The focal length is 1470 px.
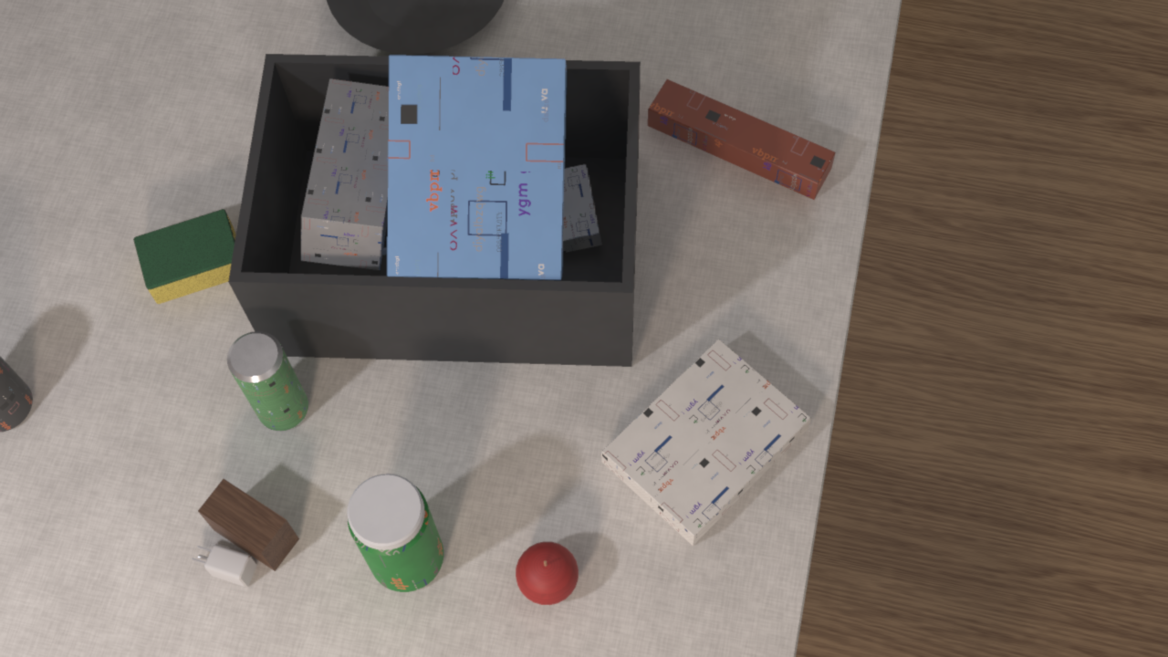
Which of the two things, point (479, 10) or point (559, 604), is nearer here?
point (559, 604)

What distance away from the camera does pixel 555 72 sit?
1.355 metres

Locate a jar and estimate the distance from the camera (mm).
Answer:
(395,532), 1289 mm

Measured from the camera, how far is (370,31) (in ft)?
5.538

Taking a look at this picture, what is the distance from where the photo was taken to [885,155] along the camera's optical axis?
2.322 m

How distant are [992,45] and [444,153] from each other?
1350 mm

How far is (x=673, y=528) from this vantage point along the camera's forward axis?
4.723 ft

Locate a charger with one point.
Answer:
(228, 565)

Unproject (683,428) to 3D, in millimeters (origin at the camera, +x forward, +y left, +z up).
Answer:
(1450, -99, -99)

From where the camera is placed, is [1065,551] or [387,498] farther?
[1065,551]

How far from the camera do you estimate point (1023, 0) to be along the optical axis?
244.5cm

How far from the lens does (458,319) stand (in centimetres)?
143.0

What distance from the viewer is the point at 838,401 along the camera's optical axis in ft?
7.037

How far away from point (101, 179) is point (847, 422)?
1089 millimetres

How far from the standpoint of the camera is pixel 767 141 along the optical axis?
158.7cm

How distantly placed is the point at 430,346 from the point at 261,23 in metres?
0.489

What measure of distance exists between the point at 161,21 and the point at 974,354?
1.231 meters

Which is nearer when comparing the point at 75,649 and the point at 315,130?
the point at 75,649

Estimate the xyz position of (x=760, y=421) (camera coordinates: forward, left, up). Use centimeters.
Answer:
(145.2, -17.5, -9.2)
